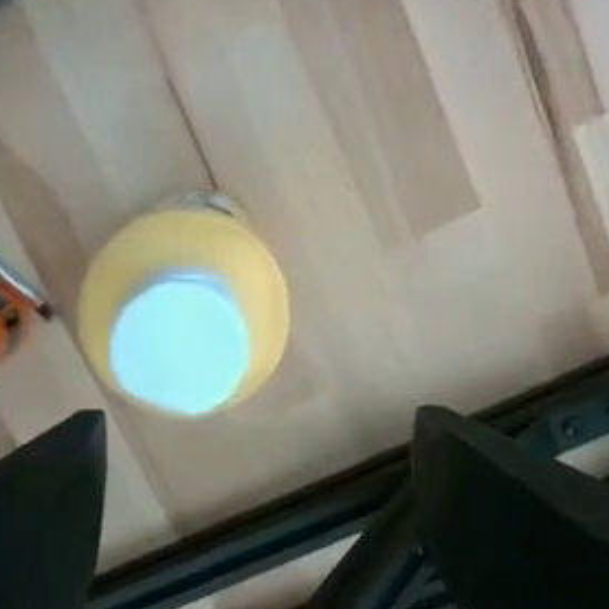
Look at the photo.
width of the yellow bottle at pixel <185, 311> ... 4.8cm
